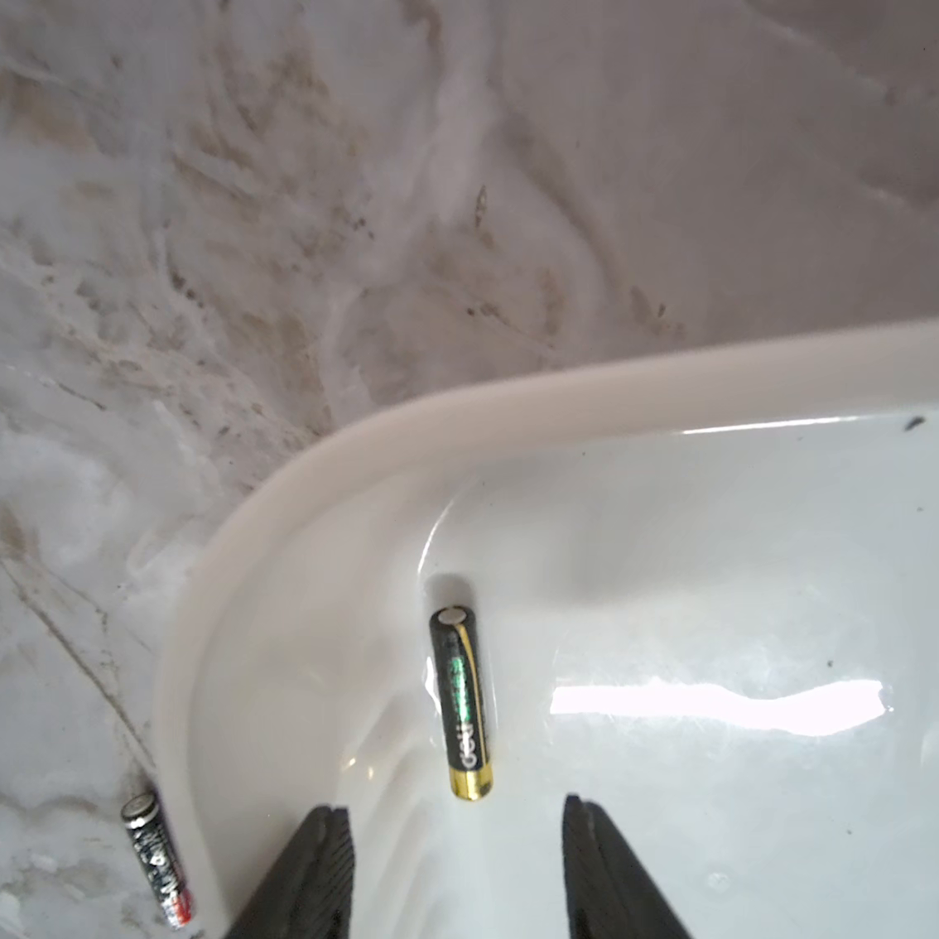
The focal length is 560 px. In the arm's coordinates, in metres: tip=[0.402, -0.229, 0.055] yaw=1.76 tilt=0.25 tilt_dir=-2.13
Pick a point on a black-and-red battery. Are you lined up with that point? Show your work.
Black-and-red battery: pixel (161, 859)
Where the gripper would land: (493, 684)
Offset right in the image ≈ -0.103 m
Offset up in the image ≈ -0.070 m
Image right, in the arm's axes = (cos(yaw), sin(yaw)) = (cos(1.76), sin(1.76)) = (-0.188, 0.982)
Image up, in the arm's axes = (-sin(yaw), cos(yaw)) = (-0.982, -0.188)
Move = offset right · image right + offset up · image up = -0.103 · (-0.188, 0.982) + (-0.070) · (-0.982, -0.188) = (0.088, -0.088) m
Target = tip + move = (0.402, -0.229) + (0.088, -0.088) = (0.490, -0.317) m
Length of the move = √(0.088² + (-0.088)²) = 0.124 m
Lined up (within 0.02 m)? 0.124 ≥ 0.02, so no
